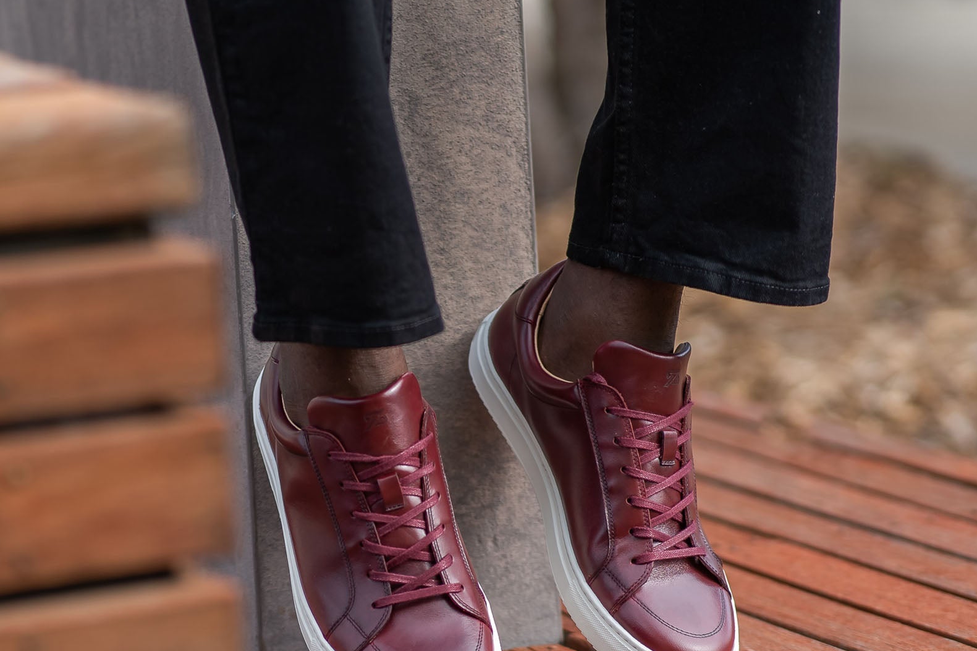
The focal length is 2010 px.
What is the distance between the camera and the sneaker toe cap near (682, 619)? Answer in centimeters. 131.1 cm
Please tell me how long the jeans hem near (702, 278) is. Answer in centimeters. 17.2 cm
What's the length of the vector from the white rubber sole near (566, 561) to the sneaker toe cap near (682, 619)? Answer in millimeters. 92 mm
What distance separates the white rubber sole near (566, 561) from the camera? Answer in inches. 53.3 in
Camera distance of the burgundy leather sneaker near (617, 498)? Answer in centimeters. 133.6 cm
